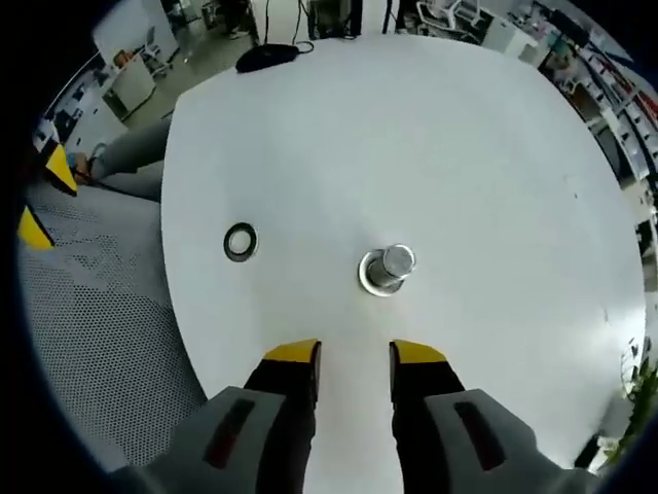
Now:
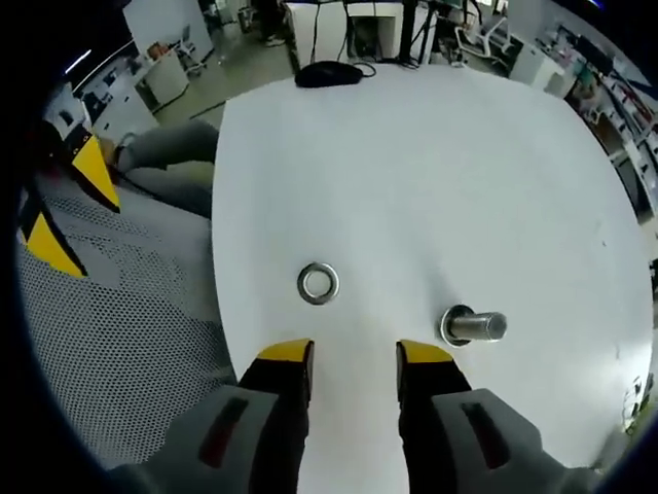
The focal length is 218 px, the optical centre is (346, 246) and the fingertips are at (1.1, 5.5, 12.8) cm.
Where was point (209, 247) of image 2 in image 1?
[159, 230]
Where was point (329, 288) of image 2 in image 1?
[249, 246]
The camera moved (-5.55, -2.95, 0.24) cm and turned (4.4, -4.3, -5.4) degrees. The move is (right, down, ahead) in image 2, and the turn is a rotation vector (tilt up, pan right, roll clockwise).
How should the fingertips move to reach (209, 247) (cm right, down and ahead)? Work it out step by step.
Same point in image 1: (159, 230)
Lens distortion: too large to triangulate
Depth by eye ≈ 20.4 cm
Right of the camera ≈ -15.0 cm
Down from the camera ≈ 0.1 cm
Offset = (right, down, depth) − fingertips = (-15.0, 0.1, 20.4) − (1.1, 5.5, 12.8) = (-16.1, -5.4, 7.6) cm
Between the fingers? no
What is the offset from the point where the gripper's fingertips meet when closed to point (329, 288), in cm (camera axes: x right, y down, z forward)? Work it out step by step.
Same point in image 1: (249, 246)
Lens distortion: too large to triangulate
Depth by eye ≈ 18.3 cm
Right of the camera = (x − centre x) × depth / focal length = (329 − 346) × 18.3 / 218 = -1.4 cm
Down from the camera = (y − centre y) × depth / focal length = (288 − 246) × 18.3 / 218 = 3.5 cm
Offset = (right, down, depth) − fingertips = (-1.4, 3.5, 18.3) − (1.1, 5.5, 12.8) = (-2.5, -2.0, 5.5) cm
Between the fingers? no
